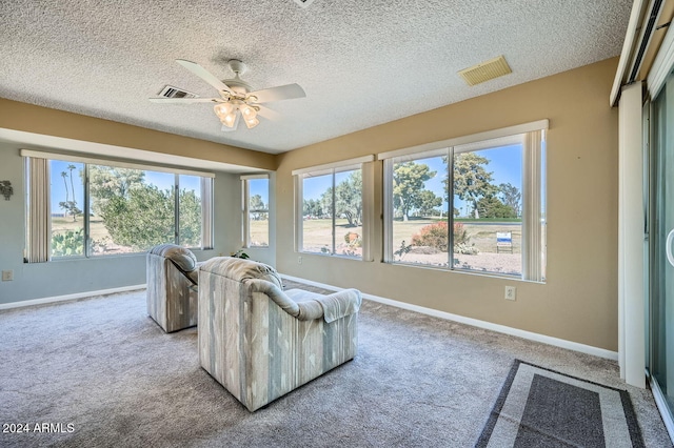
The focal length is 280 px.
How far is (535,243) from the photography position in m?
2.71

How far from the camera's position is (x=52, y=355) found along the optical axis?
242 cm

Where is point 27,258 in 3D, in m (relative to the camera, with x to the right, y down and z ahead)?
(-4.32, 0.48, 3.89)

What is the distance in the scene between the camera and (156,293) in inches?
123

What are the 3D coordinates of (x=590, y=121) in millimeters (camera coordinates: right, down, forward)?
(2234, -906, 2455)

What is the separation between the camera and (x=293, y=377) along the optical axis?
191cm

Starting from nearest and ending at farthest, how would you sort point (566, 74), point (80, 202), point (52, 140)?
point (566, 74) → point (52, 140) → point (80, 202)

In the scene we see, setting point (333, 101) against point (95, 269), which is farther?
point (95, 269)

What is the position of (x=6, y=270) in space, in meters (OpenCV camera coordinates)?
(-4.43, 0.63, 3.74)

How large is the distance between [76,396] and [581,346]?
13.1 feet

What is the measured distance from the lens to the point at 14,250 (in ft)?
12.4

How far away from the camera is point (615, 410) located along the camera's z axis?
1.72 m

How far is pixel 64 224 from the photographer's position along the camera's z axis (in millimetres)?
4180

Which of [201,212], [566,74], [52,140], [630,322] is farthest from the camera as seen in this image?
[201,212]

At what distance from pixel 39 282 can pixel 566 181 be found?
21.6ft

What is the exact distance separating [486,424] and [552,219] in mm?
1969

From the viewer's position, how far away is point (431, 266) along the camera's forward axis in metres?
3.53

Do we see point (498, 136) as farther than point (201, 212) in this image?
No

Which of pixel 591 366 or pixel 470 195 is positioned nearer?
pixel 591 366

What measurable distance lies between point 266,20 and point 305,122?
1.98 meters

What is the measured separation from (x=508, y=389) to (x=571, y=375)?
59 centimetres

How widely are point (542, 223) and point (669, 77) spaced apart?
4.43 ft

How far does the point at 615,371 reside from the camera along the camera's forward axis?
2156 millimetres
